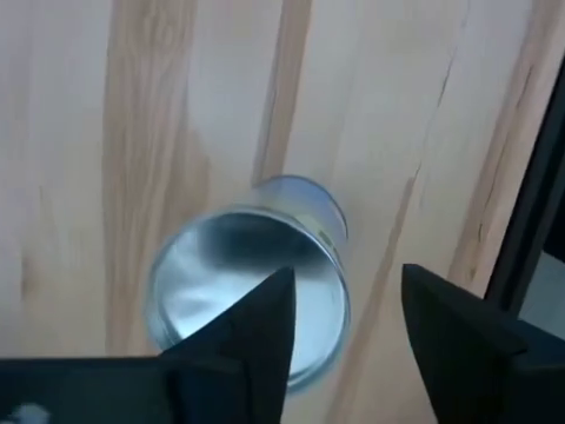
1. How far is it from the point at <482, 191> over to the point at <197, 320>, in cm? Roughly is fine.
Roughly 16 cm.
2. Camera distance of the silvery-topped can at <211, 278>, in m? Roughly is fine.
Roughly 0.12 m.
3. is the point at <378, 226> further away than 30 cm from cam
No.
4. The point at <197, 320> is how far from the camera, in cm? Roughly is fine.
Roughly 12 cm.
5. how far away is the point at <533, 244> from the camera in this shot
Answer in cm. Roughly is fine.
Roughly 19 cm.
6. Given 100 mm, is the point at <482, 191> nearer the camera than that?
No.
